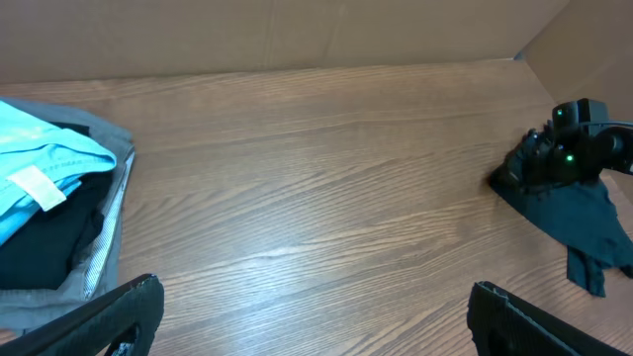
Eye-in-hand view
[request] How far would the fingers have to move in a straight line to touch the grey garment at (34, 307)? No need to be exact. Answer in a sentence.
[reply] From the fingertips, the distance to the grey garment at (34, 307) comes to 0.44 metres.
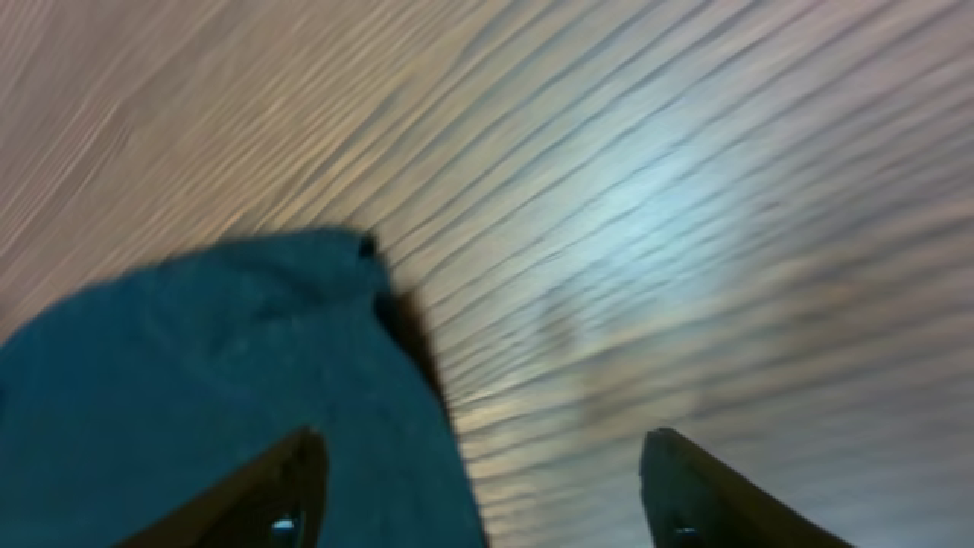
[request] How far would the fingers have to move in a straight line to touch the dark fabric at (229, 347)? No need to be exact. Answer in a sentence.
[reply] From the fingertips, the distance to the dark fabric at (229, 347) comes to 0.18 metres.
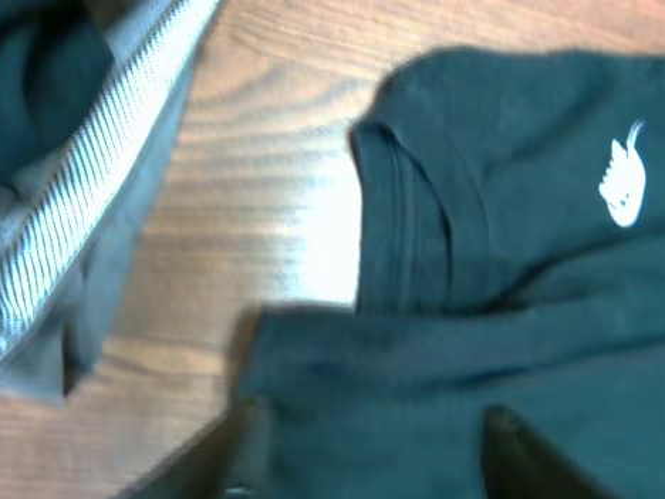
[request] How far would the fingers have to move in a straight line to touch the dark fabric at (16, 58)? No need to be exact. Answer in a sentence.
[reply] From the fingertips, the distance to the dark fabric at (16, 58) comes to 0.11 metres.
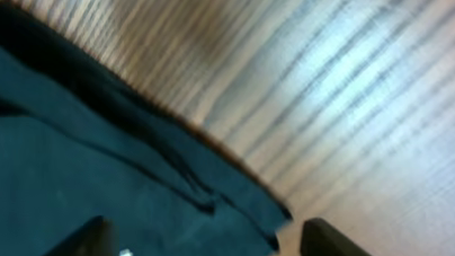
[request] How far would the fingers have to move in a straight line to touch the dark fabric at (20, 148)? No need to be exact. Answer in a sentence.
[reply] From the fingertips, the distance to the dark fabric at (20, 148) comes to 0.09 metres.
